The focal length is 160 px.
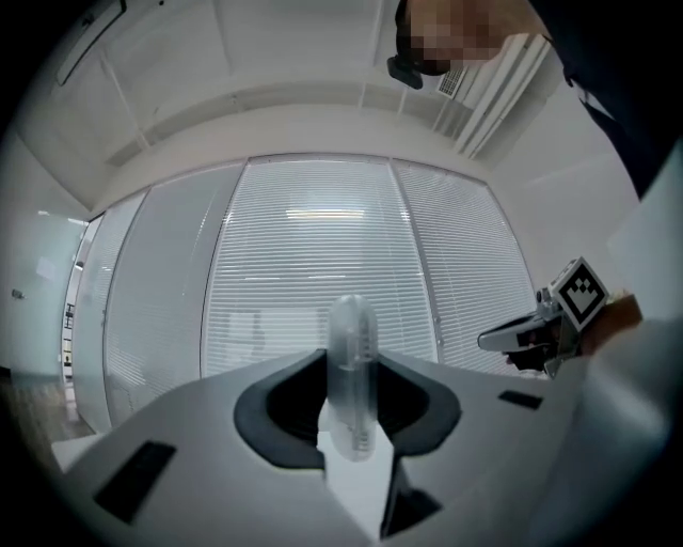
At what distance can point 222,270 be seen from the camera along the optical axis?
2.047ft

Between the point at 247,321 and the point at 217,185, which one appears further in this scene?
the point at 217,185

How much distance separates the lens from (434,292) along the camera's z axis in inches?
27.43

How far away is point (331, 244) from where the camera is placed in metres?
0.721

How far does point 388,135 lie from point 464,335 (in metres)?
1.604

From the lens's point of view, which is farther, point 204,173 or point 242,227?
point 204,173

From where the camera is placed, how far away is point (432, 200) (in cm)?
90.3

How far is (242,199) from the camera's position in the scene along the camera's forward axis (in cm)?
76.0

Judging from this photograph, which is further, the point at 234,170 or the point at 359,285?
the point at 234,170

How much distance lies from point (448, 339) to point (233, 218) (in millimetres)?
1207

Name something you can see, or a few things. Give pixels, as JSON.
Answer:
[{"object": "calculator", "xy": [349, 359]}]

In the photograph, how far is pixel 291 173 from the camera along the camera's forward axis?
33.61 inches

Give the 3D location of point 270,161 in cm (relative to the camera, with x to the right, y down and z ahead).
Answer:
(-46.7, -73.5, 87.7)

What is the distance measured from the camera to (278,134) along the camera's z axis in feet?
3.248

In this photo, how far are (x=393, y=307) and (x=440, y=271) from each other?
1.070ft

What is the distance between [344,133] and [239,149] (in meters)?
0.825

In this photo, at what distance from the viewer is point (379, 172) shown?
93.1 centimetres

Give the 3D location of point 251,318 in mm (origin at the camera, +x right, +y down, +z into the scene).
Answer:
(-359, 179, 577)
